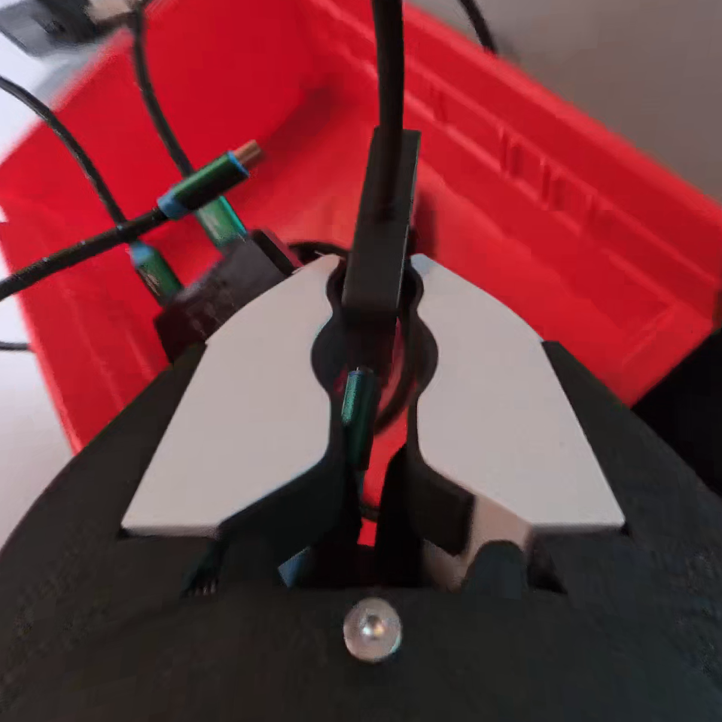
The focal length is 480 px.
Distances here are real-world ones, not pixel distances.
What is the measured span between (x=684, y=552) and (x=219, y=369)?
7.5cm

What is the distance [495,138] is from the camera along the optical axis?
0.638 ft

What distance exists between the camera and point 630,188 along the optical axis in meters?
0.149

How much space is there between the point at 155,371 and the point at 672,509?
0.786 feet

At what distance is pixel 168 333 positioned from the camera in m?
0.254

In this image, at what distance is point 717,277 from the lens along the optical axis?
147mm

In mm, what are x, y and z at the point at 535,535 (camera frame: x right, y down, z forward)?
(23, 22, 65)

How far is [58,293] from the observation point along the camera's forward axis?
0.244 meters

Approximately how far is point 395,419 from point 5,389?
300 millimetres

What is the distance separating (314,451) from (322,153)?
0.909 ft

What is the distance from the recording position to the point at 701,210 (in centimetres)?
13.3

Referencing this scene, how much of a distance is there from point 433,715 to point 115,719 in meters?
0.029

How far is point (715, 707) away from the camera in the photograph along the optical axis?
48mm

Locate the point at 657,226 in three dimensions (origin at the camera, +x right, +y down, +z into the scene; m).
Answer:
(0.099, -0.046, 0.152)

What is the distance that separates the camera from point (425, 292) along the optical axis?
0.107 m

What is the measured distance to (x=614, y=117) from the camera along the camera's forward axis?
24.8cm

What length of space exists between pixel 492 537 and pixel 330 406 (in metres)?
0.031

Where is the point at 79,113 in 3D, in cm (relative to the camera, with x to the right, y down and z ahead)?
(-15.4, -13.8, 25.4)
